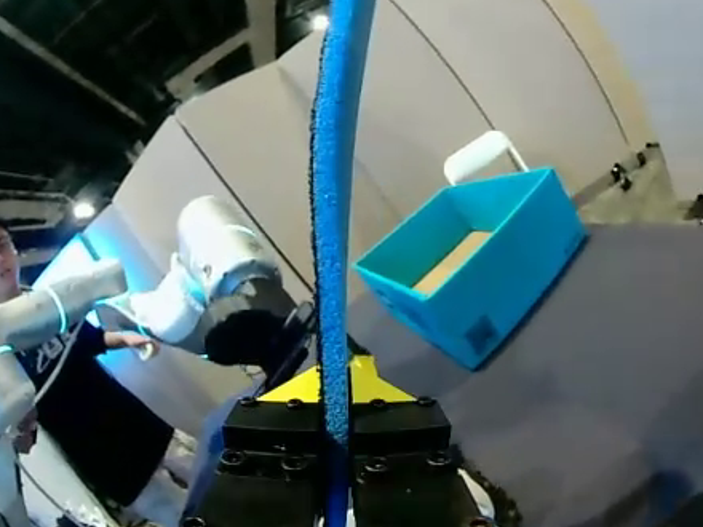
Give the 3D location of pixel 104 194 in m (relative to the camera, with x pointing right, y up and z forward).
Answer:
(-4.642, 1.242, 5.001)

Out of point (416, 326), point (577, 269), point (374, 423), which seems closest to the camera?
point (374, 423)

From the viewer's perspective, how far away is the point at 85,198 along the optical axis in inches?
190.99

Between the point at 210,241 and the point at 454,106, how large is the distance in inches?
71.92

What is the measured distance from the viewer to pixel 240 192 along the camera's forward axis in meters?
1.599

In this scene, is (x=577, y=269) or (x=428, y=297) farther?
(x=577, y=269)

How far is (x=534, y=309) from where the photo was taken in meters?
0.449

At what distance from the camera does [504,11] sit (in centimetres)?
142.2

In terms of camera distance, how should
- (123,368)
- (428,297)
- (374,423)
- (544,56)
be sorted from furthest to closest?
1. (123,368)
2. (544,56)
3. (428,297)
4. (374,423)

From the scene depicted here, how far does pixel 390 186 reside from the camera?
1.970 meters

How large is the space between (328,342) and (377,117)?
6.440ft

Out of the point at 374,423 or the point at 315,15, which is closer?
the point at 374,423

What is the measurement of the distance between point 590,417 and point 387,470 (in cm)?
31.6

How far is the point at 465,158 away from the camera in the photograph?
5.824ft

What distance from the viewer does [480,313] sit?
0.427m

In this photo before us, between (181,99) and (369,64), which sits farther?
(181,99)

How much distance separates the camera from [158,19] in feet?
10.262

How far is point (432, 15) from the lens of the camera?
154.8cm

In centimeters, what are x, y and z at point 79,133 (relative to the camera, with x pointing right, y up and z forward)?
(-441.5, 204.3, 382.0)

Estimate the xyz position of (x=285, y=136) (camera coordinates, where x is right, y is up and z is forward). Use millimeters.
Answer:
(-362, 695, 1730)

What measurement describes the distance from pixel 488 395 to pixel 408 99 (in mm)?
1796

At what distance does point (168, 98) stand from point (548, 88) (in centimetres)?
563.4

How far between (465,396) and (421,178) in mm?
1695
